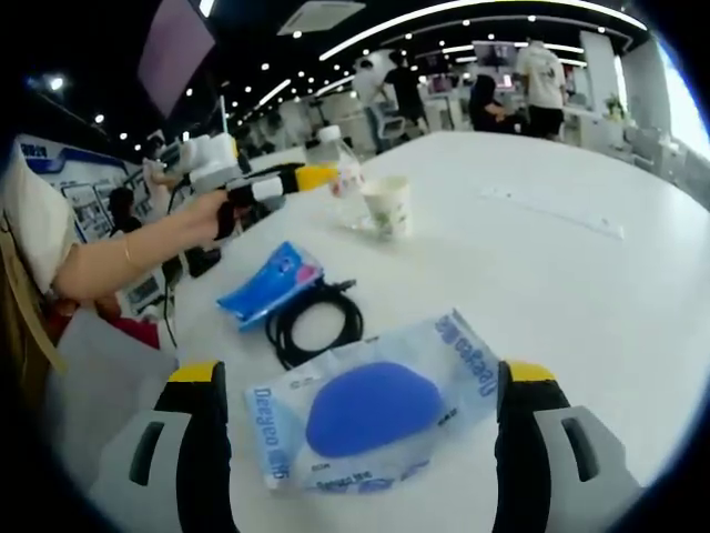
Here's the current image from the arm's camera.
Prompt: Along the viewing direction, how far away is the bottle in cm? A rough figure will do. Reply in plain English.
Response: The distance from the camera to the bottle is 33 cm.

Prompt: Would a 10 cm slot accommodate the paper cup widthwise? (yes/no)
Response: Yes.

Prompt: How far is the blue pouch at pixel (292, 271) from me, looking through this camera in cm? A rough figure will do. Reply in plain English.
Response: The depth of the blue pouch at pixel (292, 271) is 30 cm.

